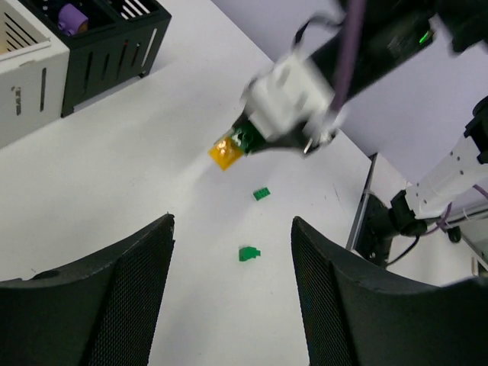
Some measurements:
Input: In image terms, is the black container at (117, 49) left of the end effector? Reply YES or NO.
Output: YES.
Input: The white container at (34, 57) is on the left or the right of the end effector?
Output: Left.
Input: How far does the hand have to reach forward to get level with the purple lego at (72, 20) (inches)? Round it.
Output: Approximately 14 inches.
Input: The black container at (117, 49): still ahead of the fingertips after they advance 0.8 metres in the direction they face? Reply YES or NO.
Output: NO.
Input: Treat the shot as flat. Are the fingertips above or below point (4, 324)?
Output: Above.
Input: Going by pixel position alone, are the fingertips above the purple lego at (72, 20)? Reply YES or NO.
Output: NO.
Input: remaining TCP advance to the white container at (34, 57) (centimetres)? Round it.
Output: Approximately 21 centimetres.
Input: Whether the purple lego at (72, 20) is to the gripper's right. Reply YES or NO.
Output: NO.
